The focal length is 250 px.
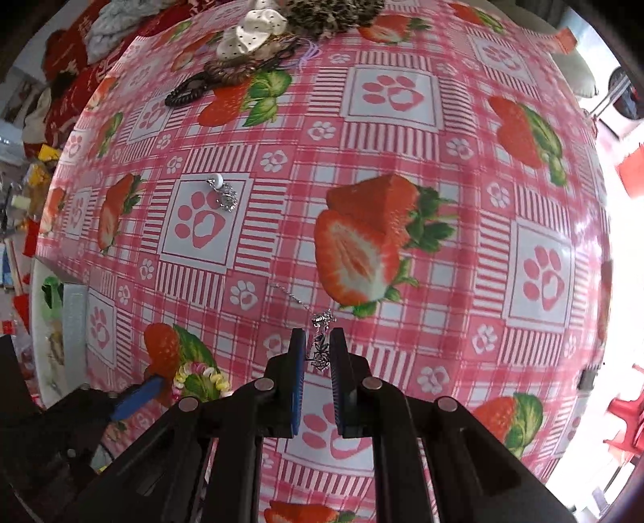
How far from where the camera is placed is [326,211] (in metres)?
0.148

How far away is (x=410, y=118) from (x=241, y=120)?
13.1 cm

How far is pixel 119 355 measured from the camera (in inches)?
6.94

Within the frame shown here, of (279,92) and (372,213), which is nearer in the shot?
(372,213)

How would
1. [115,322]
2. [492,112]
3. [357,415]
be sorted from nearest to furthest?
[357,415] → [492,112] → [115,322]

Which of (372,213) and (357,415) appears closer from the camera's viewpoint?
(357,415)

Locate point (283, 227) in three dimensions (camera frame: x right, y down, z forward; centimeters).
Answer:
(-2.0, -3.0, 15.3)

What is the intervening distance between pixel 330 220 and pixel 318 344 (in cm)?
7.3

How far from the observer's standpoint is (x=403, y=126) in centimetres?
14.2

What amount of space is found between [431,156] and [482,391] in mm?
158

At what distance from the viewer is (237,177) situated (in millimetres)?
162

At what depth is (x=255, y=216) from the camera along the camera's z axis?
157 millimetres

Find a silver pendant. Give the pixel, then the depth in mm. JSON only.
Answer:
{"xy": [320, 346], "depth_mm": 132}

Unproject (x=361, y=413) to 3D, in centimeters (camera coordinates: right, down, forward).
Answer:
(1.5, 4.5, 7.1)

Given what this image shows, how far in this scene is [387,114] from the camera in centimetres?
14.5

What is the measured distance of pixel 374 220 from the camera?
0.142 m

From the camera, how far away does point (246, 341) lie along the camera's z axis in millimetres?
152

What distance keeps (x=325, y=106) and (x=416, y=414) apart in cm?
19.5
